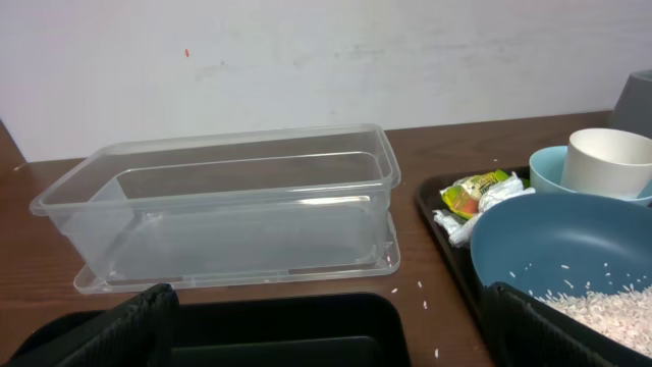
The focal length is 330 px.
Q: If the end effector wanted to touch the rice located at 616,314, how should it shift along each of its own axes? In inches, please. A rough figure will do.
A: 9in right, 5in down, 4in forward
